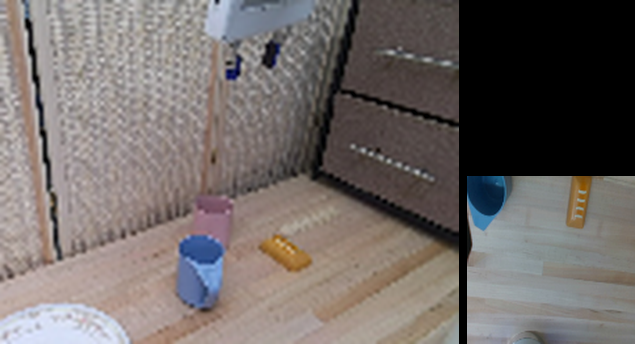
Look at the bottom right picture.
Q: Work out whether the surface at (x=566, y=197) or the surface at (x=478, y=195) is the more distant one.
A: the surface at (x=566, y=197)
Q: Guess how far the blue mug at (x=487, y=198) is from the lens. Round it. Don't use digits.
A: thirty-nine centimetres
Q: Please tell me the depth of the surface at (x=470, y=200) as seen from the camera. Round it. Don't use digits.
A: thirty-one centimetres
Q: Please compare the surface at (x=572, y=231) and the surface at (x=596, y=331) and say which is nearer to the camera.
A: the surface at (x=572, y=231)
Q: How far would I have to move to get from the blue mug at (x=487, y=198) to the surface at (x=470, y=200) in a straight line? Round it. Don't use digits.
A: eight centimetres
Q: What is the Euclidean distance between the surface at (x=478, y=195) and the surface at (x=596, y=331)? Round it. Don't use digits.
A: forty-eight centimetres
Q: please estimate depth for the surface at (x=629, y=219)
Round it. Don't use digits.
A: forty-seven centimetres
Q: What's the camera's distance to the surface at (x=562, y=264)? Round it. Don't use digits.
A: forty-eight centimetres
